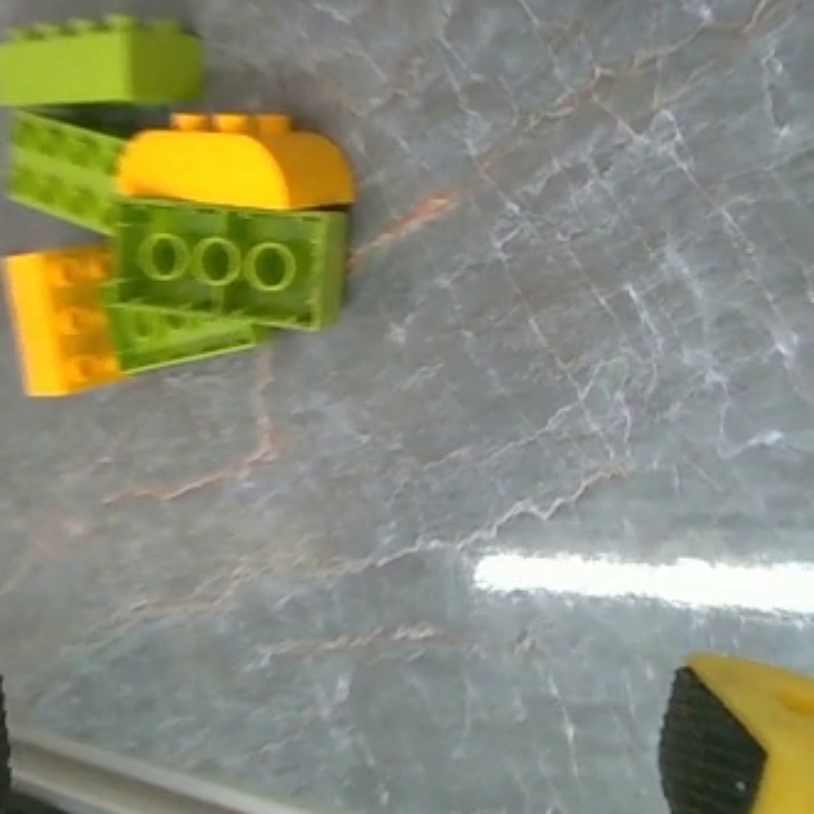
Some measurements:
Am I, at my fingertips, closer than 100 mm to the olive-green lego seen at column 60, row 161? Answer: No
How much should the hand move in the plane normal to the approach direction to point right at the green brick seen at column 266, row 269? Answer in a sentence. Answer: In the gripper's own frame, pointing the fingers straight at the green brick seen at column 266, row 269 calls for a shift of 18 mm left and 27 mm down.
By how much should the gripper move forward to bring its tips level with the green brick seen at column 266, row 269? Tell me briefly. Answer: Approximately 178 mm.
